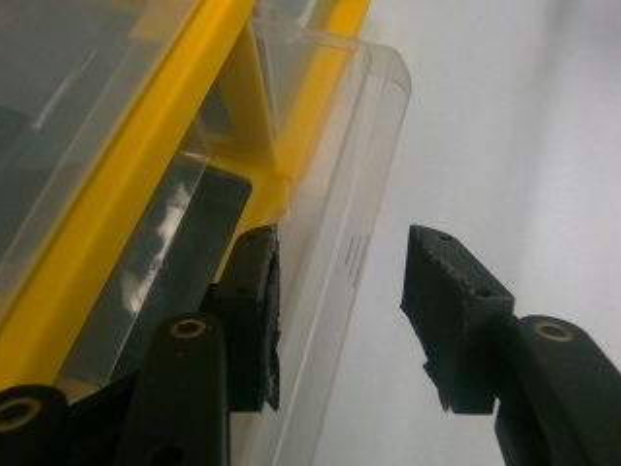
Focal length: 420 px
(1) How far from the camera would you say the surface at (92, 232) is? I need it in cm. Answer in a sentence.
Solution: Relative to the camera, the surface at (92, 232) sits at a depth of 8 cm.
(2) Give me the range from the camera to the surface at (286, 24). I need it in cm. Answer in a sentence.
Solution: Looking through the camera, the surface at (286, 24) is about 12 cm away.
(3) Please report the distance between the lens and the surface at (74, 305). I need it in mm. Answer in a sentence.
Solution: In camera coordinates, the surface at (74, 305) has a depth of 80 mm.
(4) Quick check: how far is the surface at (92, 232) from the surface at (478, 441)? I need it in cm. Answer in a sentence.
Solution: The real-world distance between the surface at (92, 232) and the surface at (478, 441) is approximately 17 cm.
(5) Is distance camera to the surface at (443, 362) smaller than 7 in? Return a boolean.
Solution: True
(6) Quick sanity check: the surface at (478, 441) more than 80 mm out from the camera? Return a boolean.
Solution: True
